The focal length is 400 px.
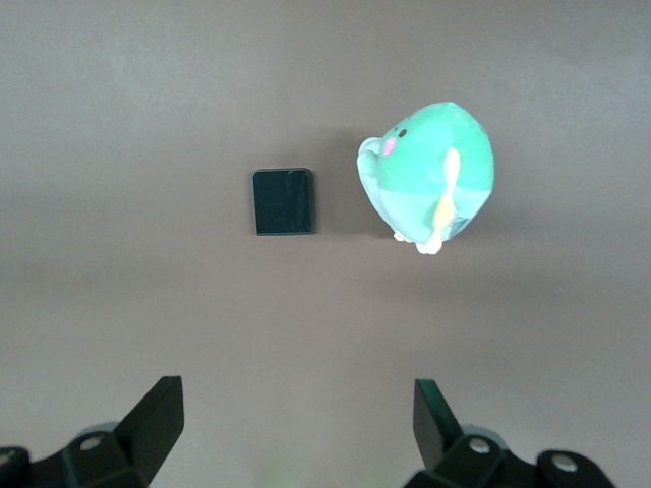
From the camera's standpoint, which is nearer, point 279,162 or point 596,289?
point 279,162

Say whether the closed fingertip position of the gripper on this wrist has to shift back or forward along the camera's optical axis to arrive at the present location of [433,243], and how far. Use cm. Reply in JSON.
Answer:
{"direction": "forward", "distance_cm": 18.9}

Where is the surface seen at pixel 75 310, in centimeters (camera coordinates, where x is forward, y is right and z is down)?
(55.6, -36.0, 9.3)

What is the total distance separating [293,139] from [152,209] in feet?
0.682

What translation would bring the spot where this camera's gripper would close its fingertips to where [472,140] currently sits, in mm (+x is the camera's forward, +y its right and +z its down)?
(161, 130, -147)

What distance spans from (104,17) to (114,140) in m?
0.139

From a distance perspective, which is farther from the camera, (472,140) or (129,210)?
(129,210)

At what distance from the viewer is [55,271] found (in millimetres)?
540

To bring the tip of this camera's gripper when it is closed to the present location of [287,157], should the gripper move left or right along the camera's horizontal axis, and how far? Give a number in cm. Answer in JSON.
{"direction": "left", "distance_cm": 4.0}

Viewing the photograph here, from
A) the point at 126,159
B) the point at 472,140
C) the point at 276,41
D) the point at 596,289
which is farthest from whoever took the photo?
the point at 596,289

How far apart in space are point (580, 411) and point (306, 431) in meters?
0.416

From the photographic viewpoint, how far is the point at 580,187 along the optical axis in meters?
0.498

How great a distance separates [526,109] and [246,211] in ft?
1.212

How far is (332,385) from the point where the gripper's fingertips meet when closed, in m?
0.446

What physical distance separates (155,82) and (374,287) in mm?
379

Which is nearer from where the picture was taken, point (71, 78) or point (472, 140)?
point (472, 140)

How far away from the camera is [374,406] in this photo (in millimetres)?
593

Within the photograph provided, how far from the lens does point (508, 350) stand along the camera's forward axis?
56.3 centimetres

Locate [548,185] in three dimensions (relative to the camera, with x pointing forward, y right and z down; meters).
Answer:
(0.498, 0.281, -0.077)

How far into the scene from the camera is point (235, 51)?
0.461 m

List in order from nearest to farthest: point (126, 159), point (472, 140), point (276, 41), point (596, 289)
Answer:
point (472, 140) → point (276, 41) → point (126, 159) → point (596, 289)

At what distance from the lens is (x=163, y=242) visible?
1.729 feet

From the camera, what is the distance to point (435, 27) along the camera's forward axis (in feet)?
1.478

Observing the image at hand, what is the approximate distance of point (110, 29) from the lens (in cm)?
45.6

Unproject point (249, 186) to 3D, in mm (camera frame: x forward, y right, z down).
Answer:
(505, -100, -76)

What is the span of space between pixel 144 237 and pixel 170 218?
46mm

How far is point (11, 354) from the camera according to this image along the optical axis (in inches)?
22.69
